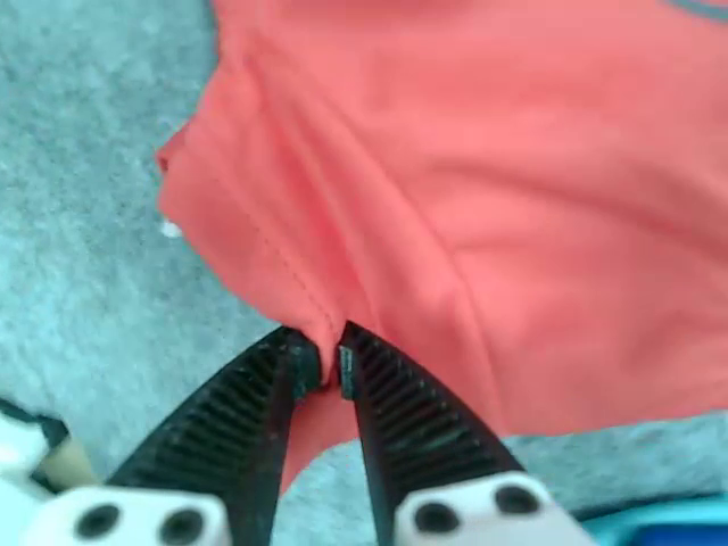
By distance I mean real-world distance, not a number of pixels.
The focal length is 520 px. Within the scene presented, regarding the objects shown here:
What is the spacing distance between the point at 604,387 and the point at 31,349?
195 millimetres

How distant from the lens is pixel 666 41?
11.4cm

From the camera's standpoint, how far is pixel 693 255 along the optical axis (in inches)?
5.43

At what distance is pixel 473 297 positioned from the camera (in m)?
0.148

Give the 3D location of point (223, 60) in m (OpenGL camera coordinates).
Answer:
(-0.033, 0.050, -0.127)

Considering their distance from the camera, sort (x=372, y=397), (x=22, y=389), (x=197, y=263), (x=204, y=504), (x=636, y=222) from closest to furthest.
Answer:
(x=204, y=504), (x=372, y=397), (x=636, y=222), (x=197, y=263), (x=22, y=389)

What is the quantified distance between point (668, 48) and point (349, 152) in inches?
2.97

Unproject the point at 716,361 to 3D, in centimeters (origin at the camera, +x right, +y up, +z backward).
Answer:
(10.4, -2.7, -14.9)

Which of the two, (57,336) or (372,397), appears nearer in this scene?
(372,397)

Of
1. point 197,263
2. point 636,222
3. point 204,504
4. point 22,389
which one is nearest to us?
point 204,504

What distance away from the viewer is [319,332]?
13.5cm

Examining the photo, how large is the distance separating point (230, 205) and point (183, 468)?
0.241 ft

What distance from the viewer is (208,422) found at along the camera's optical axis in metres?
0.095

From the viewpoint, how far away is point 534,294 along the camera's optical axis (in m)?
0.147

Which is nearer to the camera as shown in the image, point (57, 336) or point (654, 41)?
point (654, 41)

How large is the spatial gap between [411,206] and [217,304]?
7.4 centimetres

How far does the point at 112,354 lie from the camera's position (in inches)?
7.27

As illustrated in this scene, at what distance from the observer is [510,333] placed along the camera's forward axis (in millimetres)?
152

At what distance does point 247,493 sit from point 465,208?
8.8 centimetres

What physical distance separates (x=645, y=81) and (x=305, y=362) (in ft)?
0.334

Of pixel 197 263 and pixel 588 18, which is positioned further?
pixel 197 263

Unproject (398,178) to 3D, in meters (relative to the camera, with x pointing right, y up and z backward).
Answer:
(0.011, 0.023, -0.135)

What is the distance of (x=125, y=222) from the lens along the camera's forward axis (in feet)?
0.517
